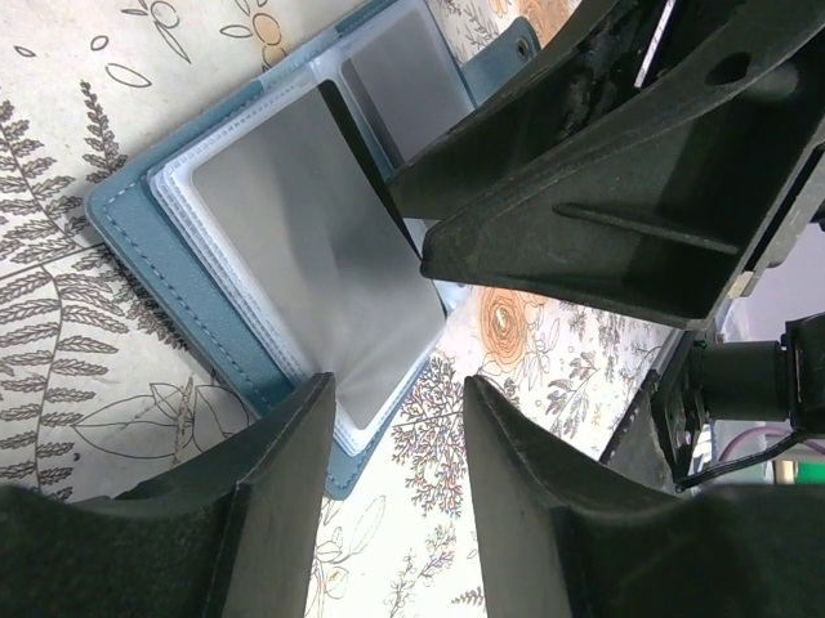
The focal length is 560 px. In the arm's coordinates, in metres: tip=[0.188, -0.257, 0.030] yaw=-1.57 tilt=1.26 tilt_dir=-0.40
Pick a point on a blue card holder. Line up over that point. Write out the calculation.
Blue card holder: pixel (133, 224)
Spot straight below the gripper: (359, 386)
Offset right in the image ≈ -0.067 m
Offset up in the image ≈ 0.030 m
Image right, in the arm's axes = (cos(yaw), sin(yaw)) = (cos(-1.57), sin(-1.57)) = (0.001, -1.000)
Image up, in the arm's axes = (-sin(yaw), cos(yaw)) = (1.000, 0.001)
Move = offset right · image right + offset up · image up = -0.067 · (0.001, -1.000) + 0.030 · (1.000, 0.001) = (0.030, 0.067) m
New position = tip + move = (0.188, -0.257) + (0.030, 0.067) = (0.218, -0.190) m
Length of the move = √(0.030² + 0.067²) = 0.073 m
Already lined up (within 0.02 m)? 0.073 ≥ 0.02, so no
